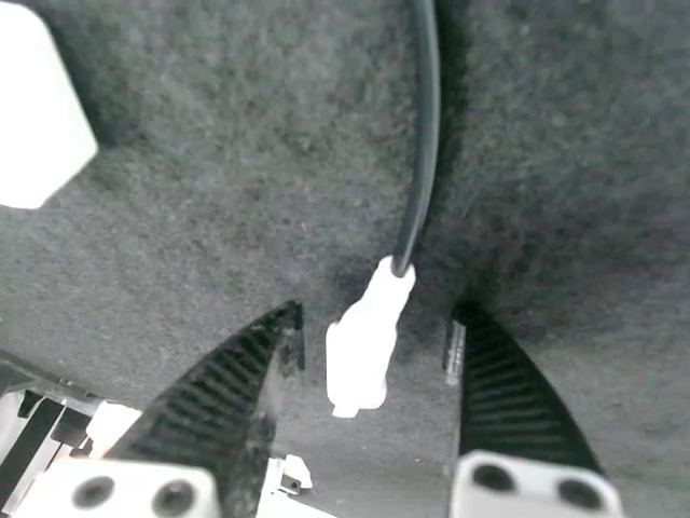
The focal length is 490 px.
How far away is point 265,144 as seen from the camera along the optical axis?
0.300 feet

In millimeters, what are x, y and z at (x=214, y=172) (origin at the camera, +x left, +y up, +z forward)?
(26, 16, 101)

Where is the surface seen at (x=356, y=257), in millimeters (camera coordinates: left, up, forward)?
(-4, -1, 111)

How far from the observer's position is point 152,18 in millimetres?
77

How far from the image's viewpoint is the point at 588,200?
0.277ft

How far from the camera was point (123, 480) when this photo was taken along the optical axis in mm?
75

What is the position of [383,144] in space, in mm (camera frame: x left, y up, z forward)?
(-8, 19, 85)

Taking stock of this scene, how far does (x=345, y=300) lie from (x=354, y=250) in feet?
0.068

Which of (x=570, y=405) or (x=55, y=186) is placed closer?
(x=55, y=186)

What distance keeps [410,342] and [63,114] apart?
96mm

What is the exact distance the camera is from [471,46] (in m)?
0.069

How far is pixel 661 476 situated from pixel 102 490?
6.74 inches

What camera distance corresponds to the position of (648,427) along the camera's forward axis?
13.9cm

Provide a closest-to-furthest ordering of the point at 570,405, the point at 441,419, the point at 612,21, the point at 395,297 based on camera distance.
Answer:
the point at 612,21, the point at 395,297, the point at 570,405, the point at 441,419

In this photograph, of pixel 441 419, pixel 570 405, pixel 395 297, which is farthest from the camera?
pixel 441 419

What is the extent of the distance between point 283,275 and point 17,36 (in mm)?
72

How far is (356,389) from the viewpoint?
12.4cm

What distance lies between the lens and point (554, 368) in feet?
0.415

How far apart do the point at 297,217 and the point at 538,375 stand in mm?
58

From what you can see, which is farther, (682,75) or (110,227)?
(110,227)

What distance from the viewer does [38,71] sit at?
8.1 cm

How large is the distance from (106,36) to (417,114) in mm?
53
